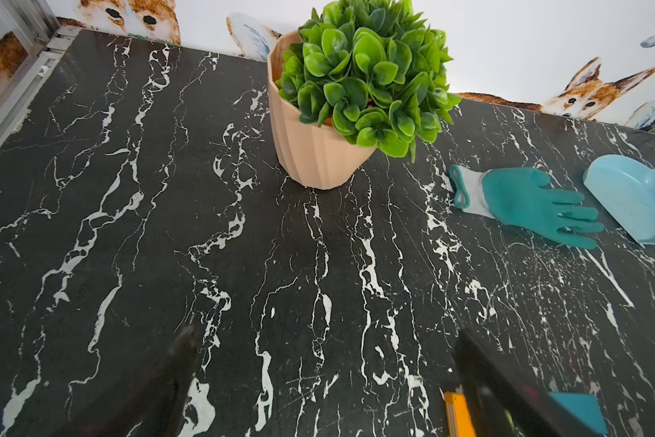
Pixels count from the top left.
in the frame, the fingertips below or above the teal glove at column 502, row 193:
below
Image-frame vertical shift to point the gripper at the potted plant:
up
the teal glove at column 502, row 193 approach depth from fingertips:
26 cm
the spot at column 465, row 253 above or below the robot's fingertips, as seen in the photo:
above
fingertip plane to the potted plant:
15 cm
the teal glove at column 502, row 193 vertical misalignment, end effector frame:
8 cm down
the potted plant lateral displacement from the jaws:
2 cm right
